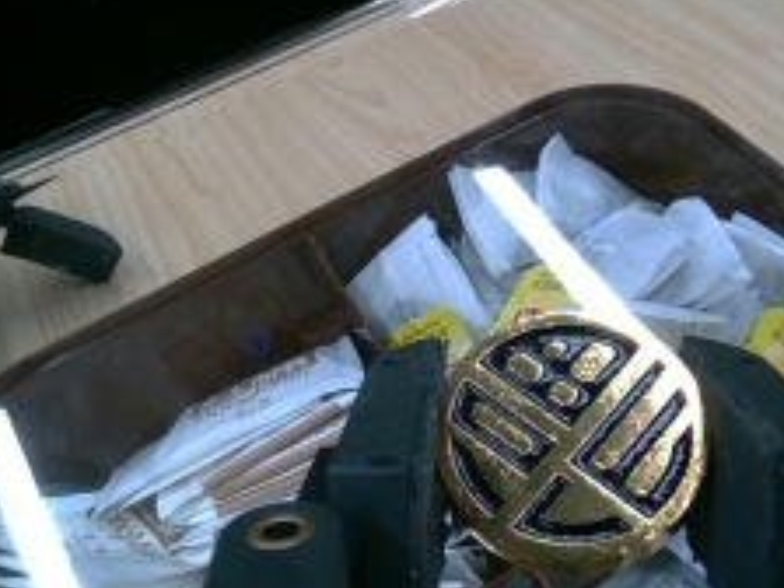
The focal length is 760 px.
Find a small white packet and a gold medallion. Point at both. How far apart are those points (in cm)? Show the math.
Small white packet: pixel (411, 281), depth ≈ 24.2 cm
Gold medallion: pixel (572, 421), depth ≈ 8.8 cm
Difference across the image ≈ 4.6 cm
Depth difference = 24.2 - 8.8 = 15.4 cm
Distance = √(difference across the image² + depth difference²) = √(4.6² + 15.4²) = 16.1 cm
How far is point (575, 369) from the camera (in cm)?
9.1
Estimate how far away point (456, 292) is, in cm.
23.7
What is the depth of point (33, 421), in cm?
22.2
